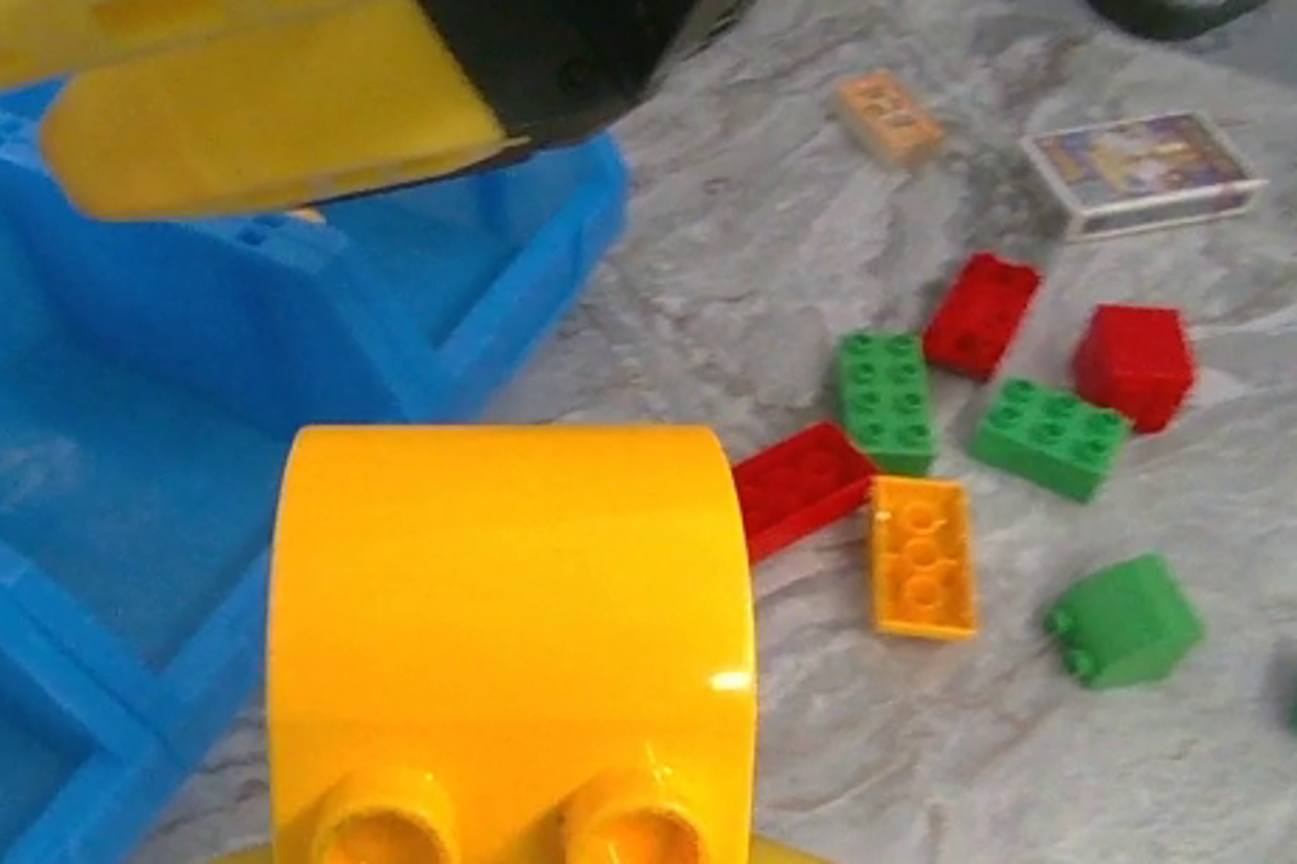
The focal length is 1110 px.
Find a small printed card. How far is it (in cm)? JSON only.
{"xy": [1146, 161], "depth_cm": 51.8}
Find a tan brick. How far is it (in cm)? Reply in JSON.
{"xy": [887, 113], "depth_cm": 56.0}
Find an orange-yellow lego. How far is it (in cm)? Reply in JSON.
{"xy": [507, 665], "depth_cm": 7.0}
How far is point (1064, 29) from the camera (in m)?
0.61
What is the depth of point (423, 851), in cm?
7.0
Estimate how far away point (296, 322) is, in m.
0.40
